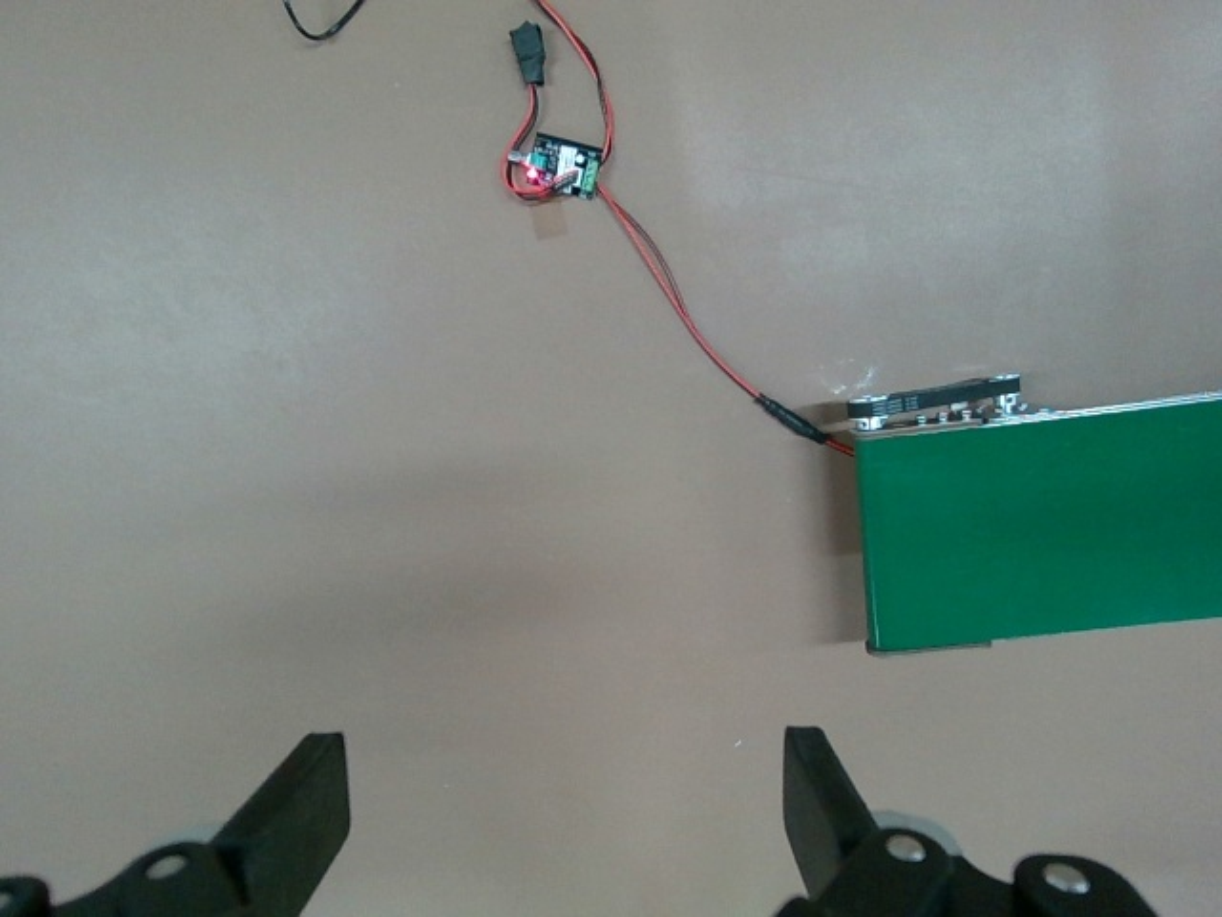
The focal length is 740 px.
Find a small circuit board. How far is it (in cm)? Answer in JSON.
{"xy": [558, 161], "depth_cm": 51.7}
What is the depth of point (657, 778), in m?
0.612
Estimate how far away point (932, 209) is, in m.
0.519
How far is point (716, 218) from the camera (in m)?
0.529
